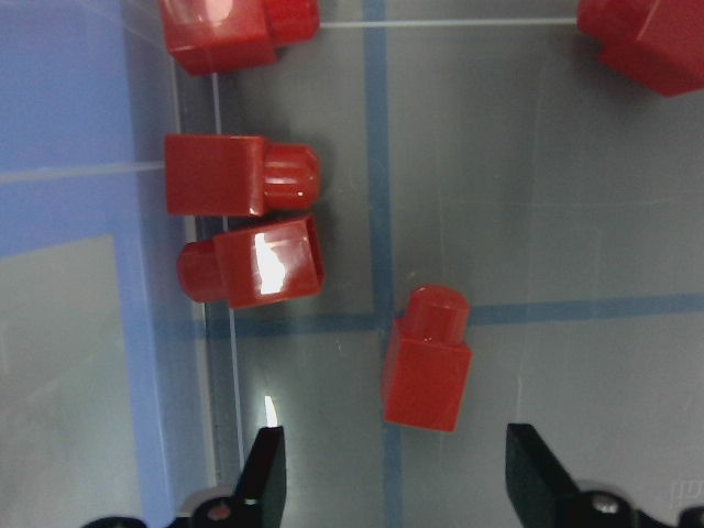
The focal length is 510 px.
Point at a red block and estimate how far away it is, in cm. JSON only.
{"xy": [427, 358], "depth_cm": 20.8}
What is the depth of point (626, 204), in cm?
23.8
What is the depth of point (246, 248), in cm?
19.8
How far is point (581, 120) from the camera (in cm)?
23.0
